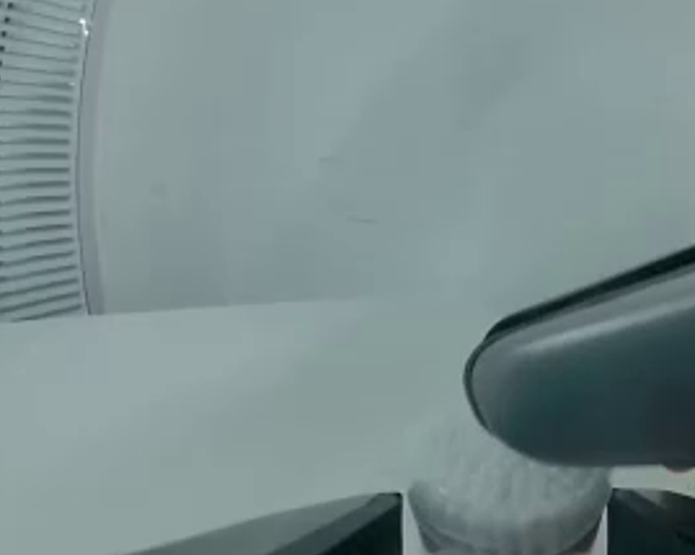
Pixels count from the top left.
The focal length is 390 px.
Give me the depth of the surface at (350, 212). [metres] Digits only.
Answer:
0.758
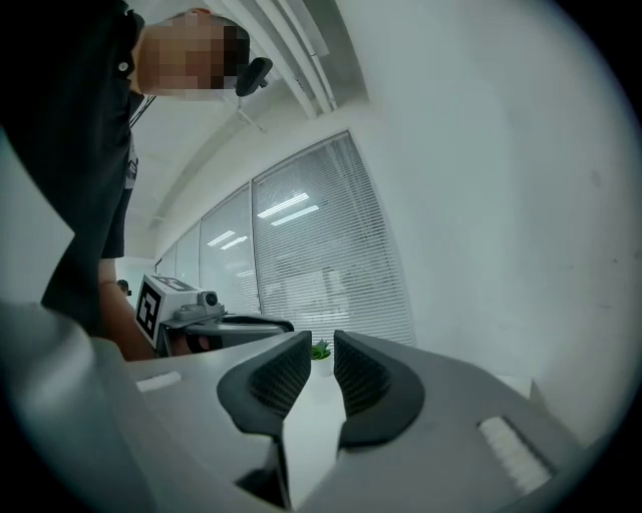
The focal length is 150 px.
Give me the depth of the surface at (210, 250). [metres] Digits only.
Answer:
1.823
